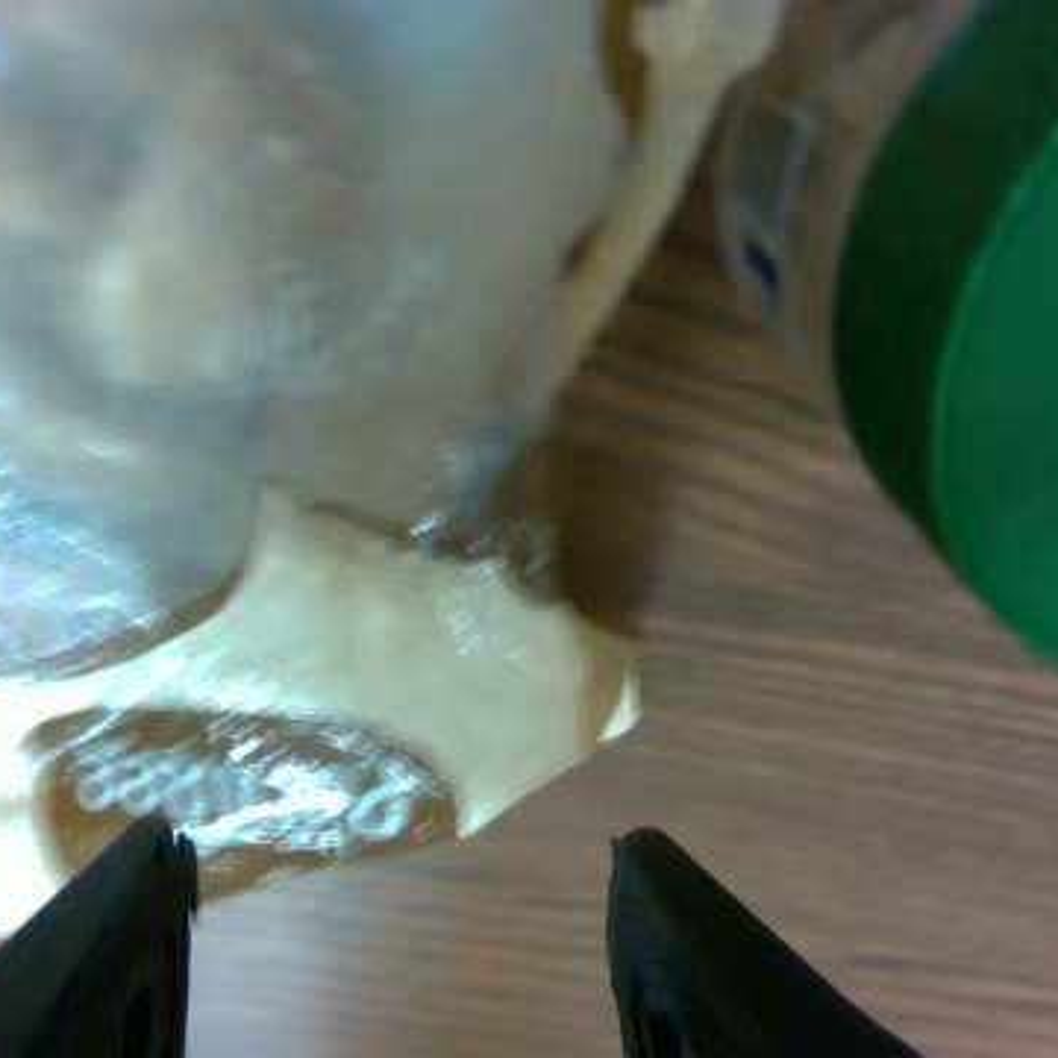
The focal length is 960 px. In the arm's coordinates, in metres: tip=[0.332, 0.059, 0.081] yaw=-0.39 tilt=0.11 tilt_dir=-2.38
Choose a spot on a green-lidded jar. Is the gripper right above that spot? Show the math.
Green-lidded jar: at (1050, 180)
Where the gripper would land: (448, 487)
Gap right in the image ≈ 0.044 m
Gap up in the image ≈ 0.064 m
Image right, in the arm's axes = (cos(yaw), sin(yaw)) = (cos(-0.39), sin(-0.39)) = (0.925, -0.380)
Image up, in the arm's axes = (-sin(yaw), cos(yaw)) = (0.380, 0.925)
Move = gap right × image right + gap up × image up = 0.044 × (0.925, -0.380) + 0.064 × (0.380, 0.925) = (0.065, 0.042) m
New position = tip + move = (0.332, 0.059) + (0.065, 0.042) = (0.397, 0.101) m
Distance to move = √(0.065² + 0.042²) = 0.077 m
Lined up (within 0.02 m)? 0.077 ≥ 0.02, so no
